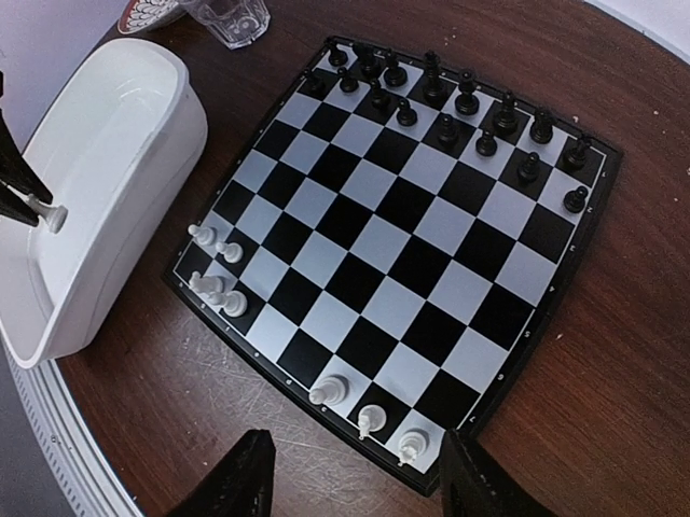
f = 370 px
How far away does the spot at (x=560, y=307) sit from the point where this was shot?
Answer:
220 millimeters.
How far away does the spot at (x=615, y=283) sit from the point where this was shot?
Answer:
211 millimeters.
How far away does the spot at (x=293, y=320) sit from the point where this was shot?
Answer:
252 millimeters.
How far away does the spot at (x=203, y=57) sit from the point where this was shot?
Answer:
382 millimeters.
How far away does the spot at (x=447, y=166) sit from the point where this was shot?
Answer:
248 millimeters.
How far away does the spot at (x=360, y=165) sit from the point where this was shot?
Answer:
267 millimeters.
